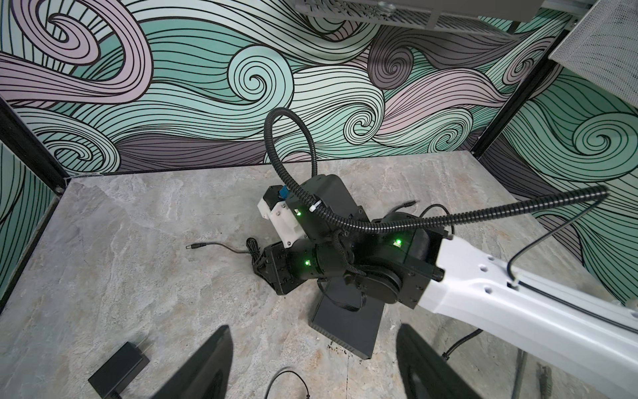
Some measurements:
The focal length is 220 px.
The black power adapter seen at 111,378 sits 350 millimeters from the gripper's fingertips.
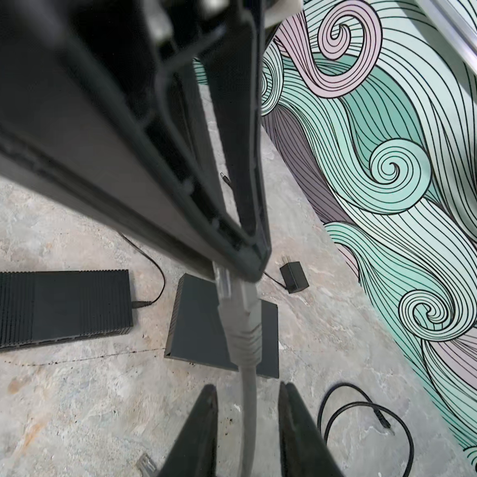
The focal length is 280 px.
The long ribbed black switch seen at 20,310 sits 268 millimeters from the gripper's fingertips.
